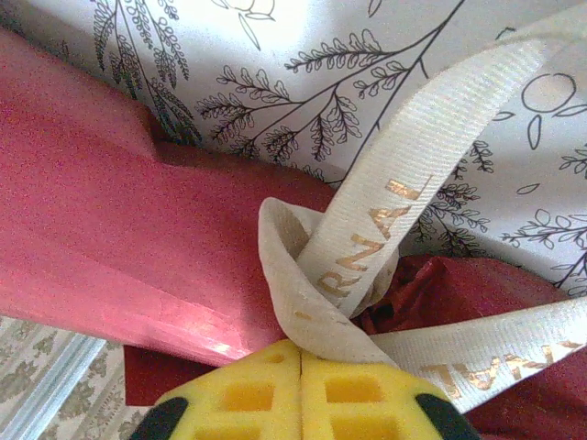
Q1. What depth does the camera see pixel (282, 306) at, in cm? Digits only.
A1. 7.7

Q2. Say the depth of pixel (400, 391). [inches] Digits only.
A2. 2.5

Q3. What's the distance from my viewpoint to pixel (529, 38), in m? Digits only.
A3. 0.064

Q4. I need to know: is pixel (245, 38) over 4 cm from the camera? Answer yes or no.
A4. yes

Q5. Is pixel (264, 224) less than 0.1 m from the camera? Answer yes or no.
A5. yes

